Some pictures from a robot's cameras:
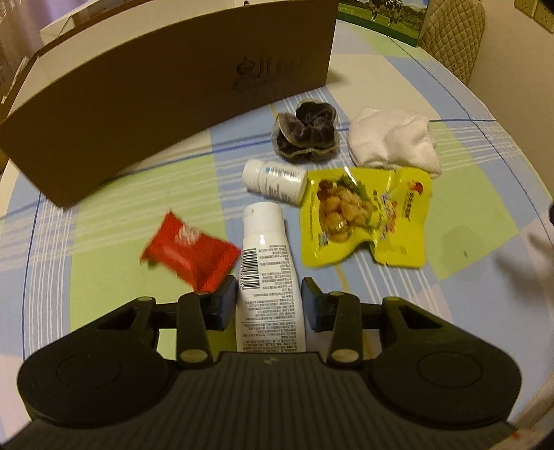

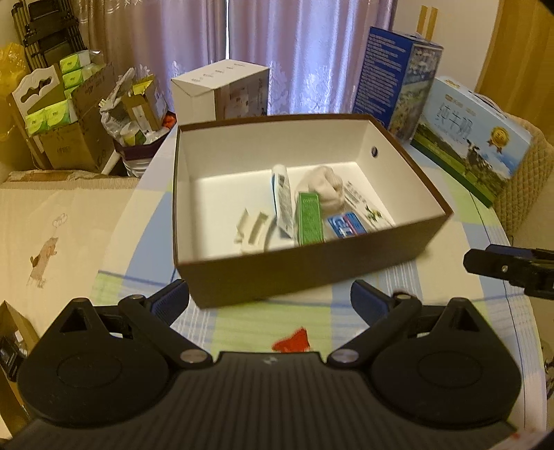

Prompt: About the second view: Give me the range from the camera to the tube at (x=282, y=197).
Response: 39.4 cm

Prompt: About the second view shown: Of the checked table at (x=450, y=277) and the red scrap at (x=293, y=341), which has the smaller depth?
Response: the red scrap

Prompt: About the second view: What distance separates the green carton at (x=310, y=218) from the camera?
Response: 33.6 cm

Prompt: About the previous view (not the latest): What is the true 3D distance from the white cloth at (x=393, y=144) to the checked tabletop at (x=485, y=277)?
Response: 14.5 cm

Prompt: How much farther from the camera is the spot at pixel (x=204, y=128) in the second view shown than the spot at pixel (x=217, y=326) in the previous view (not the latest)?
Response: 27.2 cm

